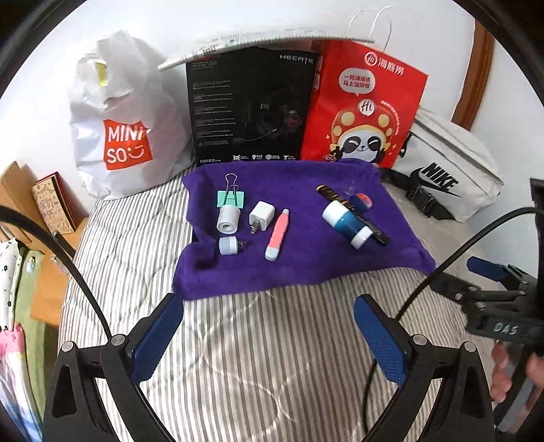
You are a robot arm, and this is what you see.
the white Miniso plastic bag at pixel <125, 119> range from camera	0.196 m
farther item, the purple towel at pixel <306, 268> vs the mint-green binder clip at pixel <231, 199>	the mint-green binder clip
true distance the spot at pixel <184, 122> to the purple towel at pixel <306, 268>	0.313 m
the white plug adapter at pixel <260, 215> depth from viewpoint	0.284 m
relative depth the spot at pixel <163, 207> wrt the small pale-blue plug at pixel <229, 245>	0.065 m
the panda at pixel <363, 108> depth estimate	0.302 m
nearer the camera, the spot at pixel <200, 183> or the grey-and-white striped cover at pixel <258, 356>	the grey-and-white striped cover at pixel <258, 356>
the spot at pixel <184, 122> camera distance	0.308 m
